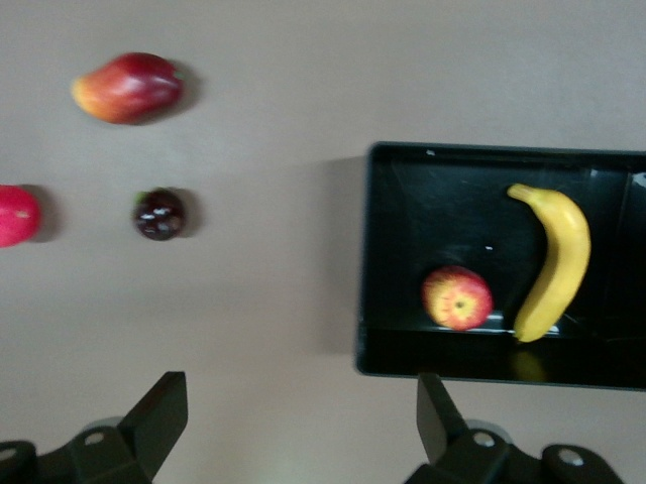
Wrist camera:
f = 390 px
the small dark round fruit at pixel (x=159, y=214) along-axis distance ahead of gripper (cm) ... 28.4
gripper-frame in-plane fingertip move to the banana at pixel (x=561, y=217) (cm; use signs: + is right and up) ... 27.1, 7.1
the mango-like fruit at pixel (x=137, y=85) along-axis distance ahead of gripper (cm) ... 26.3
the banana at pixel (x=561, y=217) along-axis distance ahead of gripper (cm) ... 27.5
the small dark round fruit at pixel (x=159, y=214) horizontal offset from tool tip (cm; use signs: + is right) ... -17.8
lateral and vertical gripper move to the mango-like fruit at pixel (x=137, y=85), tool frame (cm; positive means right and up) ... -18.8, 21.0
